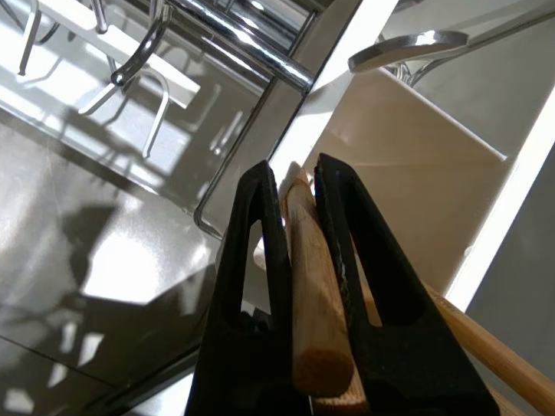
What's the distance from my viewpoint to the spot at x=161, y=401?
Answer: 46.6 cm.
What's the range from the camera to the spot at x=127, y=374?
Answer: 73.3 cm.
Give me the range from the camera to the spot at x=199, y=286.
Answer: 74.7 cm.
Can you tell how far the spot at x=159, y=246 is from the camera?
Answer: 73.1 cm.
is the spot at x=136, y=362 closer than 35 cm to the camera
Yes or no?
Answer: No.
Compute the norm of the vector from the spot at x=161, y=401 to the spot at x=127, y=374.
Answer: 29.7 cm.
